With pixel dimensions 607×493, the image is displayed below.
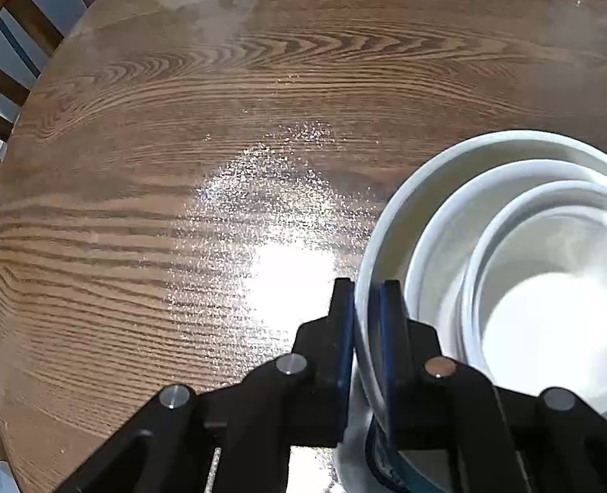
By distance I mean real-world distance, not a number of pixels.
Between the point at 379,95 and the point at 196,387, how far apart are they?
20.8cm

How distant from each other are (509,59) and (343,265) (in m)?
0.20

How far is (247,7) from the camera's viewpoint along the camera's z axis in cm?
28.9

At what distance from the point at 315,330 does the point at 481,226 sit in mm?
70

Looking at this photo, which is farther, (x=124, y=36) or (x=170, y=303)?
(x=124, y=36)

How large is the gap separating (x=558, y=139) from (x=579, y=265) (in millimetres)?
52

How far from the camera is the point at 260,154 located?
0.23 meters

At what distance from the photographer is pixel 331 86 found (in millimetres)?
239

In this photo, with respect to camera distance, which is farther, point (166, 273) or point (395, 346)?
point (166, 273)

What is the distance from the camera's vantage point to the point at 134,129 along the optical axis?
259 mm

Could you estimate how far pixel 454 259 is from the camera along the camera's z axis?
0.12 metres

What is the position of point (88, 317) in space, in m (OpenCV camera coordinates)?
(-0.139, 0.049, 0.214)

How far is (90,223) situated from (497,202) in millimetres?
247

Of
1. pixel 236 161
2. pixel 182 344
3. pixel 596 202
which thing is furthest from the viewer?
pixel 236 161

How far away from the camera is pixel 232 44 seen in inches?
10.72

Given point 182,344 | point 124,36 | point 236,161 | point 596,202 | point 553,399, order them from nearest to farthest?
point 553,399 → point 596,202 → point 182,344 → point 236,161 → point 124,36

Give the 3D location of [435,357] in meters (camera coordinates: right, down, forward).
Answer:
(0.030, 0.027, 0.084)

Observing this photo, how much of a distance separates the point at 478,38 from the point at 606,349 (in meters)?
0.24

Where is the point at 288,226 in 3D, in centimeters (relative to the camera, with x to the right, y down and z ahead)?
(-0.8, -1.1, 21.0)

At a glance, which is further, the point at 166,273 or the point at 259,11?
the point at 259,11

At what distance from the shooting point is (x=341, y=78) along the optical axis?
241 millimetres

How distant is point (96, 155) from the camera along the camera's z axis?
25.8 centimetres

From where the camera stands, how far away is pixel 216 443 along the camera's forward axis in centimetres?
7.7
